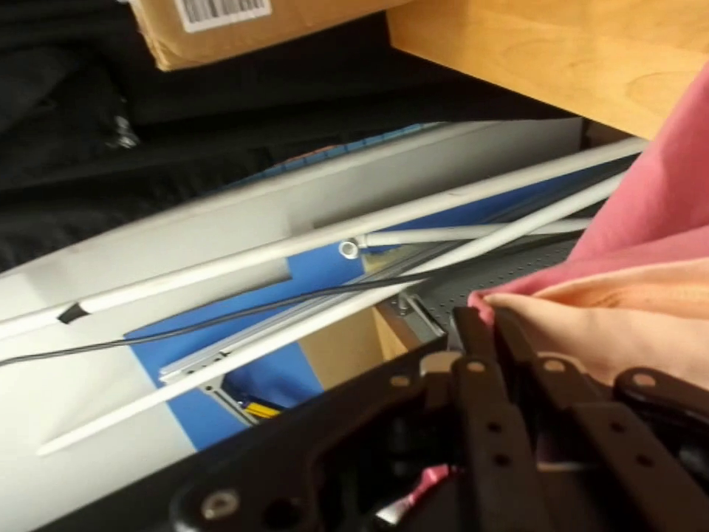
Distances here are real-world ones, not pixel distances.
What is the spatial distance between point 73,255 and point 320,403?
1161 millimetres

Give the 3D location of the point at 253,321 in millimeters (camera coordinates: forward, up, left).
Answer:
(1380, -139, 252)

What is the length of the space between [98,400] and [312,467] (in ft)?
4.855

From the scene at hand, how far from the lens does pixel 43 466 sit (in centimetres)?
145.4

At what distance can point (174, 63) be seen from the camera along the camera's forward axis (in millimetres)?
465

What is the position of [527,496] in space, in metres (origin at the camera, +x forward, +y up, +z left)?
(0.076, -0.033, -0.025)

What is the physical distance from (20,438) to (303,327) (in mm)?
771

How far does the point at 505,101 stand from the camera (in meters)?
1.078

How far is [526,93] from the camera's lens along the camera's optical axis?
1.762 ft

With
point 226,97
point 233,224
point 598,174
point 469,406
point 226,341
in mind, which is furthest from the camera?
point 226,341

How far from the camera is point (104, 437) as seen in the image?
4.845ft

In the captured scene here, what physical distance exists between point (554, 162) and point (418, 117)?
10.87 inches

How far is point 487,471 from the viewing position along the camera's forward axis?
8.4cm

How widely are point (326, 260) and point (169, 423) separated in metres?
0.658

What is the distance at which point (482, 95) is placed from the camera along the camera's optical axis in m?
1.047

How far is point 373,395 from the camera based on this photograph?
0.114m

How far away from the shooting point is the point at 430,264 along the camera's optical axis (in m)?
1.151

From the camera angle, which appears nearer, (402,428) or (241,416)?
(402,428)

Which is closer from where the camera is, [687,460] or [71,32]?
[687,460]

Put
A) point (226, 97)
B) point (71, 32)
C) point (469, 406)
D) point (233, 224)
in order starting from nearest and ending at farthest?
point (469, 406), point (71, 32), point (226, 97), point (233, 224)

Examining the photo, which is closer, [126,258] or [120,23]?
[120,23]

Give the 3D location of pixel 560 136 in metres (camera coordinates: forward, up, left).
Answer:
(1.541, 0.376, -0.597)

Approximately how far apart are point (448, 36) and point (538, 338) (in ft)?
1.844
